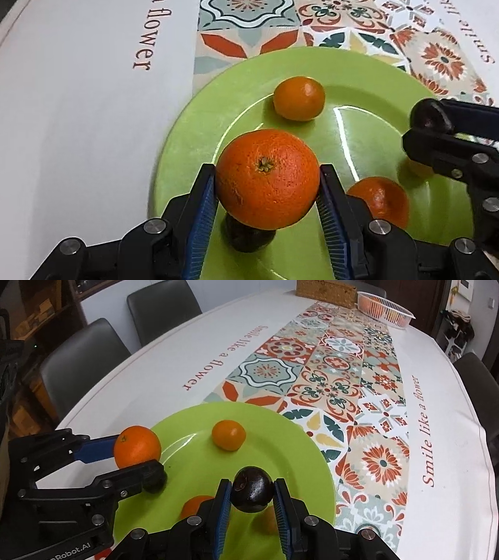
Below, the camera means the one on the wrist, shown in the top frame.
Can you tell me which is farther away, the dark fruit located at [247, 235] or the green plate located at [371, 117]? The green plate
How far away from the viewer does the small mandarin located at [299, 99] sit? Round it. About 7 inches
